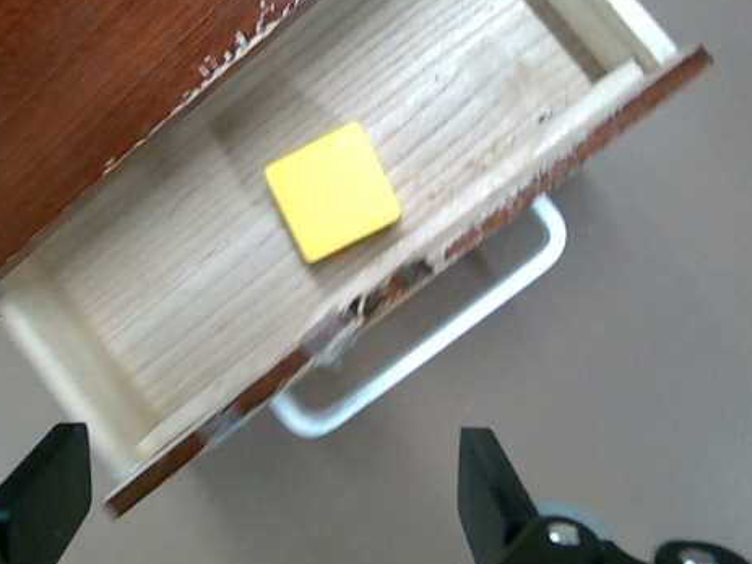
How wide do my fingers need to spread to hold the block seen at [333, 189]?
5.1 cm
